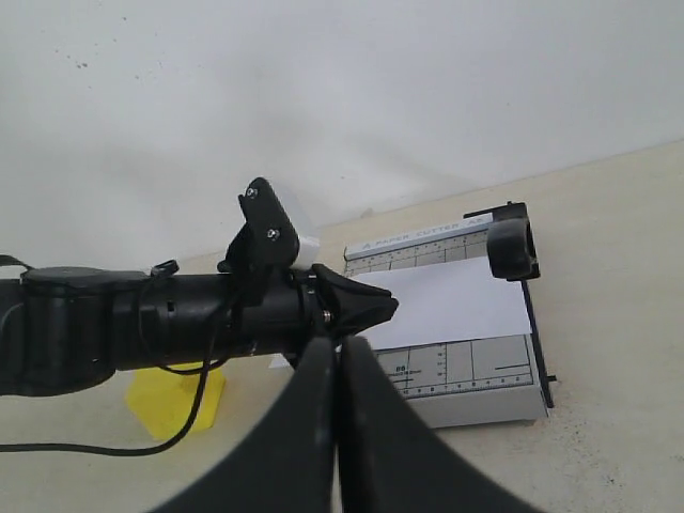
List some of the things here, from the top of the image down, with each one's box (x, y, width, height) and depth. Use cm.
1. paper cutter: [345, 203, 210, 225]; 36.6 cm
2. white paper sheet: [354, 258, 177, 91]; 45.2 cm
3. yellow foam block: [125, 363, 101, 77]; 48.1 cm

